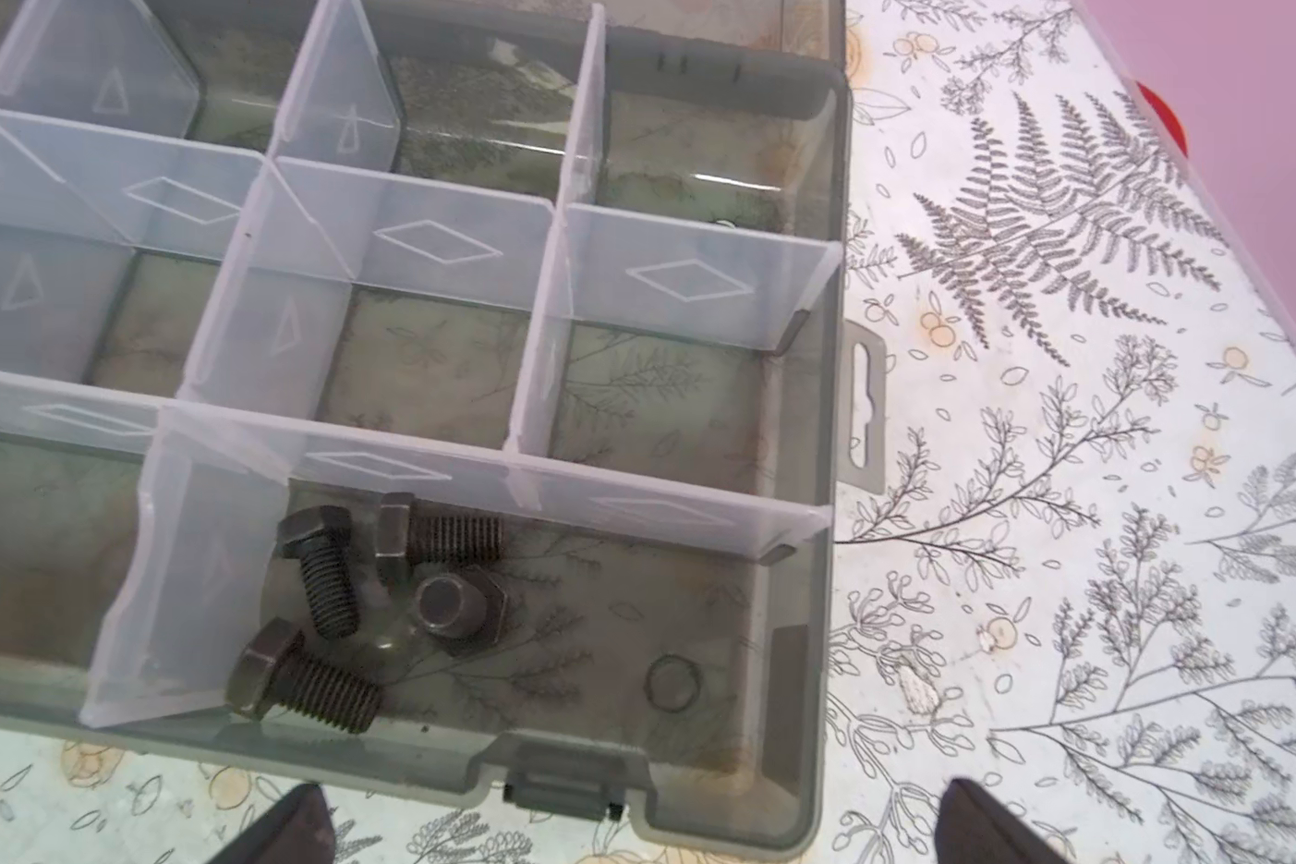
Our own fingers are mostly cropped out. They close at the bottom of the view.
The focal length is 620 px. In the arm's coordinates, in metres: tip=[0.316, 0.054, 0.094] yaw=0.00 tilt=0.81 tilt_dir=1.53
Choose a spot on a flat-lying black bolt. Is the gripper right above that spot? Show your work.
Flat-lying black bolt: at (279, 675)
Going straight down, the gripper lands at: (631, 794)
Offset right in the picture ≈ -0.088 m
Offset up in the picture ≈ 0.023 m
Picture right, in the arm's axes = (cos(yaw), sin(yaw)) = (cos(0.00), sin(0.00)) = (1.000, 0.000)
Picture up, in the arm's axes = (-sin(yaw), cos(yaw)) = (0.000, 1.000)
Move = offset right × picture right + offset up × picture up = -0.088 × (1.000, 0.000) + 0.023 × (0.000, 1.000) = (-0.088, 0.023) m
Target = tip + move = (0.316, 0.054) + (-0.088, 0.023) = (0.228, 0.077) m
Length of the move = √((-0.088)² + 0.023²) = 0.091 m
Lined up (within 0.02 m)? 0.091 ≥ 0.02, so no
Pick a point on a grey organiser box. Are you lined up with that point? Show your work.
Grey organiser box: at (143, 289)
Going straight down, the gripper lands at: (631, 794)
Offset right in the picture ≈ -0.162 m
Offset up in the picture ≈ 0.136 m
Picture right, in the arm's axes = (cos(yaw), sin(yaw)) = (cos(0.00), sin(0.00)) = (1.000, 0.000)
Picture up, in the arm's axes = (-sin(yaw), cos(yaw)) = (0.000, 1.000)
Move = offset right × picture right + offset up × picture up = -0.162 × (1.000, 0.000) + 0.136 × (0.000, 1.000) = (-0.162, 0.136) m
Target = tip + move = (0.316, 0.054) + (-0.162, 0.136) = (0.154, 0.190) m
Length of the move = √((-0.162)² + 0.136²) = 0.212 m
Lined up (within 0.02 m)? 0.212 ≥ 0.02, so no
